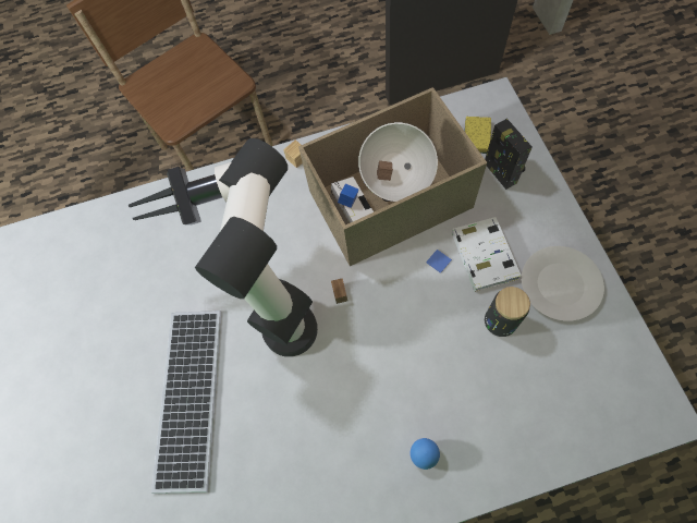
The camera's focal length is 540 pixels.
Judge whether the point at (505, 241) lies more than 1 m away from the camera.

yes

Estimate depth: the ball seen at (425, 453). In meters, please. Just the number.

1.19

Let me know the depth of the plate seen at (562, 283). In meters, please. Just the number.

1.39

Tell me how far into the scene the jar seen at (506, 311) sits, measured from the camera. In meters, please. Just the number.

1.22

Ranking the point at (133, 182) and the sponge seen at (479, 132) by distance from the camera, which comes out farther?

point at (133, 182)

